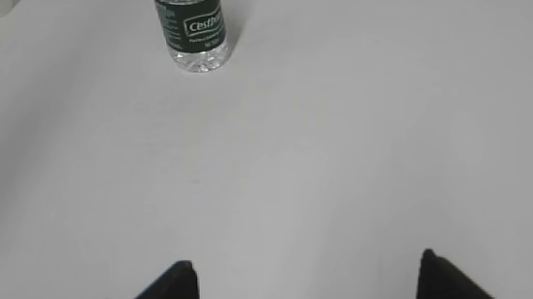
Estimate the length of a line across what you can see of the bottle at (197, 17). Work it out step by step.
Physical size: about 5.8 cm
Opposite edges: (161, 25), (222, 12)
Size in pixels = sqrt((222 - 161)^2 + (25 - 12)^2) = 62 px
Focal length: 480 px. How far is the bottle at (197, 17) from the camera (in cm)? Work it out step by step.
Depth = focal length * physical size / size in pixels = 480 * 5.8 / 62 = 44.9 cm
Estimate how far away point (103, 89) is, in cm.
47.6
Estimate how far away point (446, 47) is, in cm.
51.9
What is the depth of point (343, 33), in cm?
53.1
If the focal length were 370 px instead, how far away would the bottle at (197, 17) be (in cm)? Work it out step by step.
Depth = focal length * physical size / size in pixels = 370 * 5.8 / 62 = 34.6 cm
